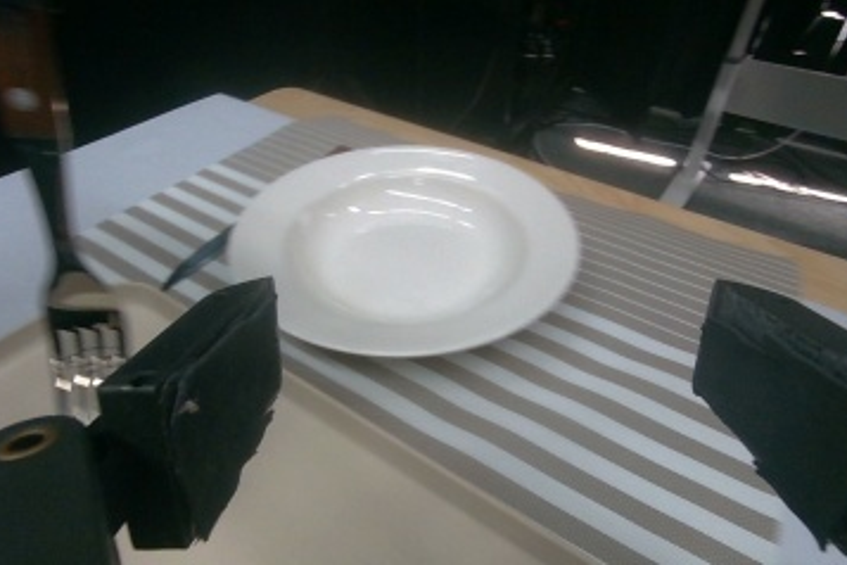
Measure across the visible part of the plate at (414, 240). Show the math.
Physical size ≈ 20.6 cm
Edges: (228, 251), (577, 251)
Apparent size = 577 - 228 = 349 px
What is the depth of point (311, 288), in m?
0.308
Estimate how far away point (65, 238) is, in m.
0.160
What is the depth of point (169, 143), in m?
0.476
